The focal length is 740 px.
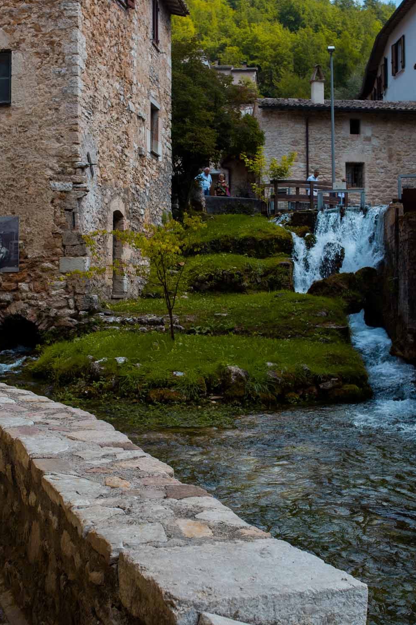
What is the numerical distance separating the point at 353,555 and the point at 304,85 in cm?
4526

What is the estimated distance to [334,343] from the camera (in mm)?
11830

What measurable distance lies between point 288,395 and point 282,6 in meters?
57.0

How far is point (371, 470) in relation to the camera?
6.88 metres

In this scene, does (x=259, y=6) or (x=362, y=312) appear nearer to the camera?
(x=362, y=312)

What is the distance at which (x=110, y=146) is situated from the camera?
15.1 meters

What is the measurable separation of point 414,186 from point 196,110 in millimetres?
11818

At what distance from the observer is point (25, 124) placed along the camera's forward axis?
13.6 metres

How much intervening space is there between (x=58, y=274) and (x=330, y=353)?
5.36m

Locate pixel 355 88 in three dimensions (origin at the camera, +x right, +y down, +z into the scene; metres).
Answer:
(9.07, -13.77, 45.40)

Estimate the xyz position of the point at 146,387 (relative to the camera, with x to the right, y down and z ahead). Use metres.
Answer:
(-0.84, 1.02, 9.99)

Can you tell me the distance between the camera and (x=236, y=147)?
27.1 meters

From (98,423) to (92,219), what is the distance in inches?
395

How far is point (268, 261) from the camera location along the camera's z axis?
1708cm

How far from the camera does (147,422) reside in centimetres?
870

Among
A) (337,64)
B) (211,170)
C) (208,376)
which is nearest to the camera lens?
(208,376)

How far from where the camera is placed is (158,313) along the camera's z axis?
13414 millimetres

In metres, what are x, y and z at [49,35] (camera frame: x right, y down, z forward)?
(-2.89, -5.07, 13.33)

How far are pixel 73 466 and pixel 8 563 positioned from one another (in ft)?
2.38

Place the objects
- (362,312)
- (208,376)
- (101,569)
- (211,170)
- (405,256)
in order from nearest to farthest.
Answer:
(101,569) < (208,376) < (405,256) < (362,312) < (211,170)

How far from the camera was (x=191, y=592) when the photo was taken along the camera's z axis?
191cm

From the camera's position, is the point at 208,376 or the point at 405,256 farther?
the point at 405,256

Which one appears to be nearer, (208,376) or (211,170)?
(208,376)
